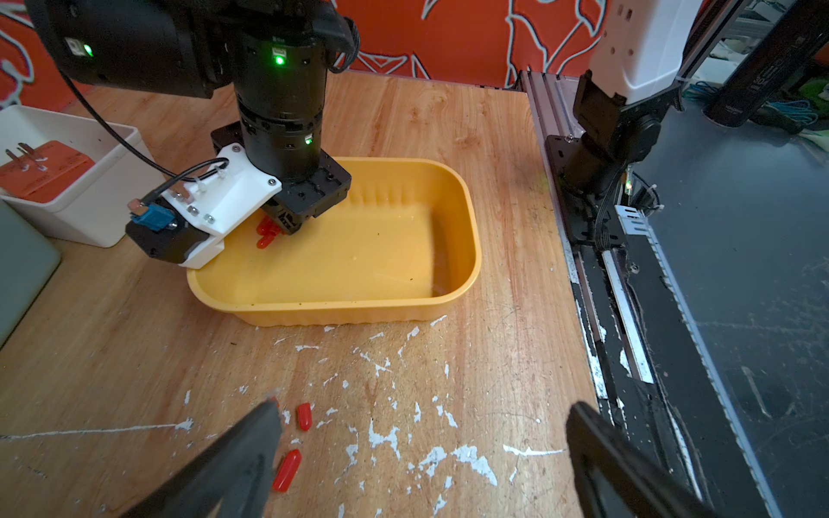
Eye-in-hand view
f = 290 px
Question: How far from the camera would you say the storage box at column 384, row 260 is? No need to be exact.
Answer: 323 millimeters.

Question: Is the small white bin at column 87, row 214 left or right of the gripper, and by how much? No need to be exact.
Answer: 313 millimeters to the left.

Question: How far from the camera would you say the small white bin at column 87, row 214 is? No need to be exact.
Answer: 274 millimeters.

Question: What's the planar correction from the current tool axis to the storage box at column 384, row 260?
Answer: 39 millimeters to the left / 67 millimeters down.

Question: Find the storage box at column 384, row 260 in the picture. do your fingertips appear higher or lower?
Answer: Lower.

